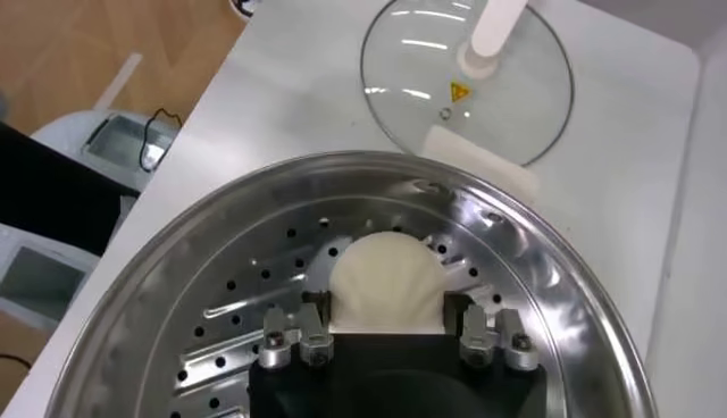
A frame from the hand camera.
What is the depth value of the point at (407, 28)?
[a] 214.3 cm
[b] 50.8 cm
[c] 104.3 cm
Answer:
[b] 50.8 cm
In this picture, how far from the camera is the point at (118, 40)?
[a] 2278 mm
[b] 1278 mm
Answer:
[b] 1278 mm
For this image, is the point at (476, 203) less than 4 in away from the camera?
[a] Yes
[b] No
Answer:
[b] No
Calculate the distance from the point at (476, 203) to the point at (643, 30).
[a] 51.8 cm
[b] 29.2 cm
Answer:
[a] 51.8 cm
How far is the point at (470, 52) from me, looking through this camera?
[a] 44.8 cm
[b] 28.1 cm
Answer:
[a] 44.8 cm
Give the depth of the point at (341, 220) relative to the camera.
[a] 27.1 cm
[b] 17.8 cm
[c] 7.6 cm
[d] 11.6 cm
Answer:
[a] 27.1 cm
